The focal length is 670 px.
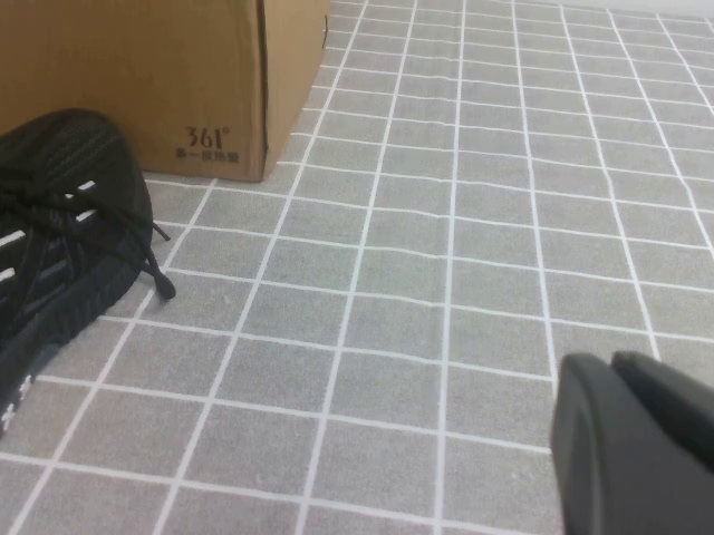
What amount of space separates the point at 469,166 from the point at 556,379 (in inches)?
7.21

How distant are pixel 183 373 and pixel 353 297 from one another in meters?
0.09

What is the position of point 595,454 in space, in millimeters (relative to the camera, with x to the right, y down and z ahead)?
(29, 21, 79)

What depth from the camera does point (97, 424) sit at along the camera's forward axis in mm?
268

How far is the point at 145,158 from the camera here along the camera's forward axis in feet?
1.34

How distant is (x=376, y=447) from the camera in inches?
10.49

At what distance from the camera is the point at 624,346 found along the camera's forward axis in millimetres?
319

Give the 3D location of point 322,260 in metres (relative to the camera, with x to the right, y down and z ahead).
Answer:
(-0.013, -0.008, 0.356)

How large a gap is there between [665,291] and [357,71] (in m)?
0.30

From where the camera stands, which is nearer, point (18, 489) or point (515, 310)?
point (18, 489)

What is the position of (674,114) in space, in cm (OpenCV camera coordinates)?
(24.9, -12.3, 51.6)

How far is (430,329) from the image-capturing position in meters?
0.32

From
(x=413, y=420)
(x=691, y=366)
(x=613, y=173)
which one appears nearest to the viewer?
(x=413, y=420)

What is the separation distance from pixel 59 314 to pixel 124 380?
1.54 inches

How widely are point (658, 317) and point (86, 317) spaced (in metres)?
0.27

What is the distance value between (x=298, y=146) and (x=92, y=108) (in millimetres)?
128

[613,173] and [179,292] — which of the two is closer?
[179,292]

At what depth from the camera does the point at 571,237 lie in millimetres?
383

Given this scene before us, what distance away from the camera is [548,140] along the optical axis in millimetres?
472

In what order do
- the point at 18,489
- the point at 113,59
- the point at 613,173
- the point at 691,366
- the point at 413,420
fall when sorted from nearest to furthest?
the point at 18,489 → the point at 413,420 → the point at 691,366 → the point at 113,59 → the point at 613,173

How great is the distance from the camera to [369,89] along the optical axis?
20.56 inches

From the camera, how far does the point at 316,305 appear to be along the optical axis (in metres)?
0.33

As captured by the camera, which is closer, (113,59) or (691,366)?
(691,366)
